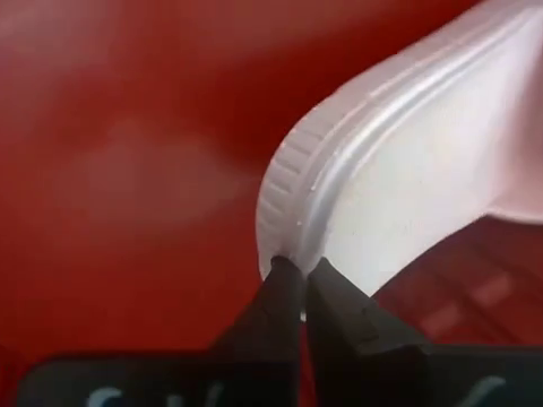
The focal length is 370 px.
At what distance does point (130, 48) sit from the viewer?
0.148 meters

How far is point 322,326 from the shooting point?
0.077 m

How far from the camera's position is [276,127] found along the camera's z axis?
0.182 metres

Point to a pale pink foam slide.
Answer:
[440,170]

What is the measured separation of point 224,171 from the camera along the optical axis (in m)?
0.184

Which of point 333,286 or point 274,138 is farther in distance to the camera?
point 274,138

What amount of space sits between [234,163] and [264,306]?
120mm

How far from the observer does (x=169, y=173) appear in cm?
17.5

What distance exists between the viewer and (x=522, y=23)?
13.8 cm

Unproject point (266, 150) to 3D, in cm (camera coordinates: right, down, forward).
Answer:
(-0.3, -2.7, 18.6)

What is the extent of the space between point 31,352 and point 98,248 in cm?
7.0

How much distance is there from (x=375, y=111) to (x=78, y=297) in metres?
0.168

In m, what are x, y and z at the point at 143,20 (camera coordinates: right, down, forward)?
(-0.052, -0.073, 0.146)

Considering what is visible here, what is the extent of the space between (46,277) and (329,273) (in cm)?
15.1

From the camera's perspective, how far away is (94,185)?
16.6cm

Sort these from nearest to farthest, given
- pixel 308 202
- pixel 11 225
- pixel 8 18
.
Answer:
pixel 308 202
pixel 8 18
pixel 11 225

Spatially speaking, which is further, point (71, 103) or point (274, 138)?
point (274, 138)

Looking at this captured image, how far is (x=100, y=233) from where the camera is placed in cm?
17.6
